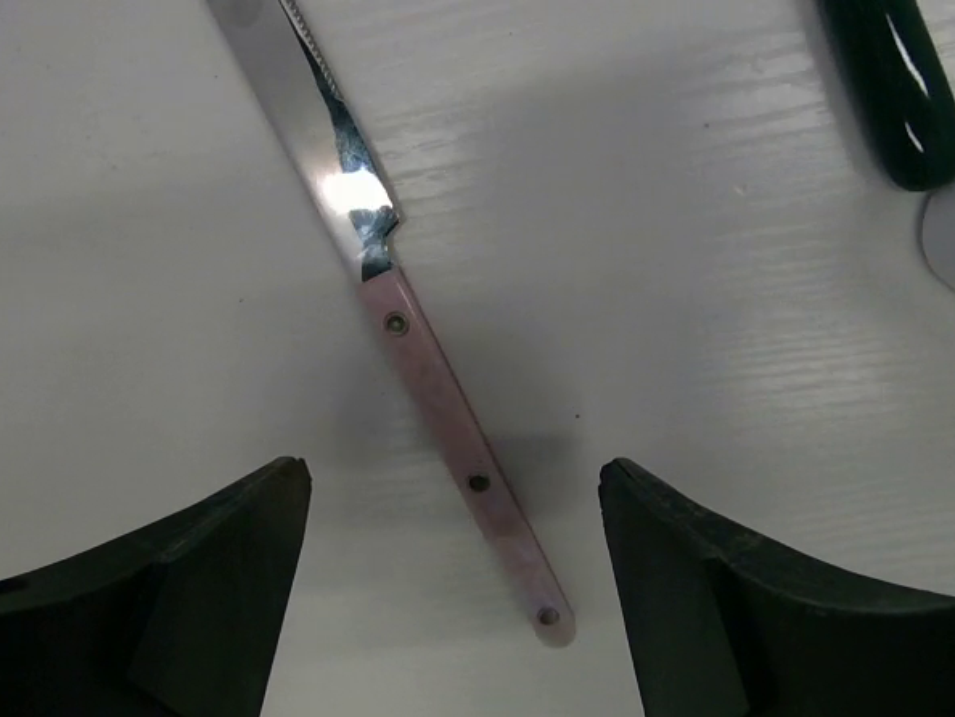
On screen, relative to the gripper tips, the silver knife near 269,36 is higher.
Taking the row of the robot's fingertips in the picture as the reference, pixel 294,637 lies below it.
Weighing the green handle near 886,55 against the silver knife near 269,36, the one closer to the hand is the silver knife.
